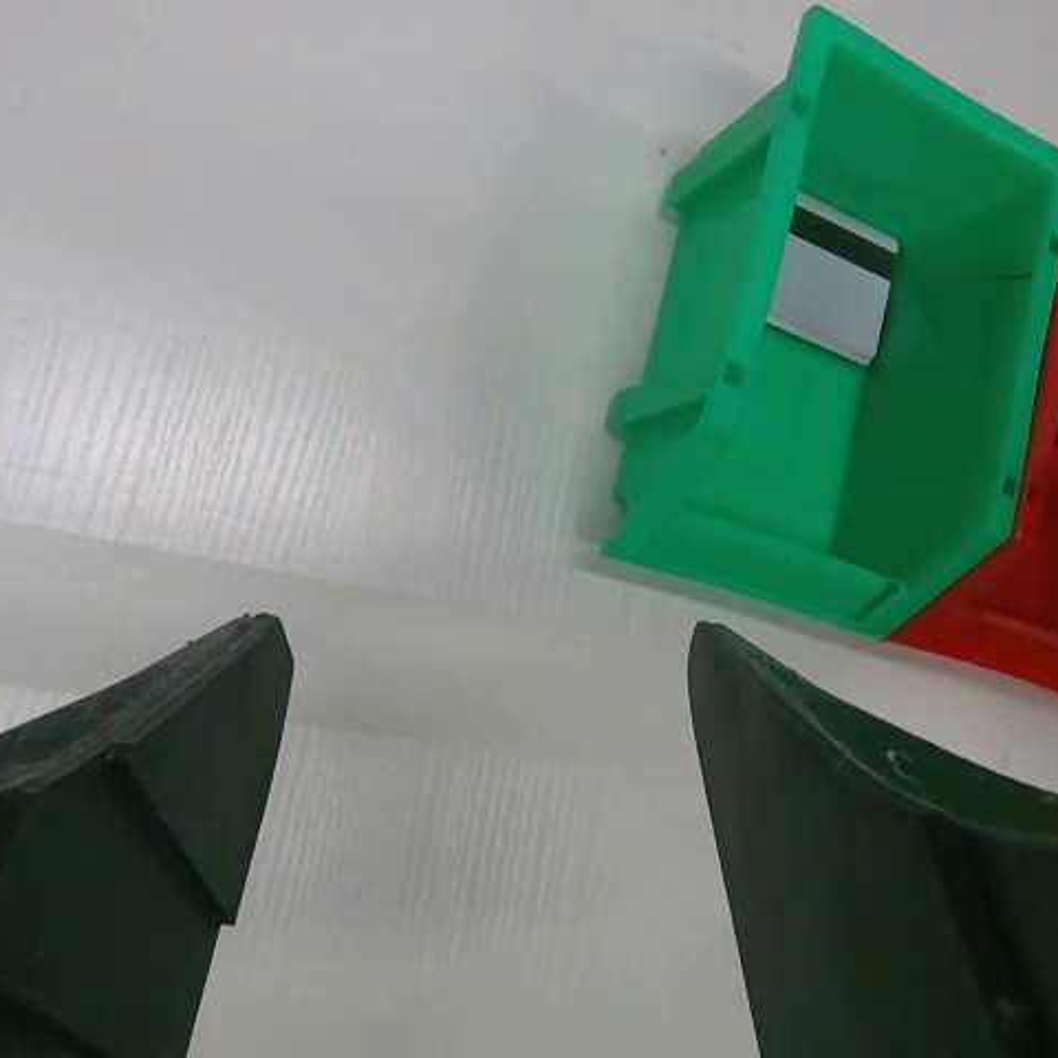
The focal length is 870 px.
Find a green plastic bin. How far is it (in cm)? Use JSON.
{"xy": [803, 479], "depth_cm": 35.3}
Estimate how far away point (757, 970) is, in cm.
10.5
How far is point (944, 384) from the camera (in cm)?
32.6
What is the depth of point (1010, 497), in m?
0.291
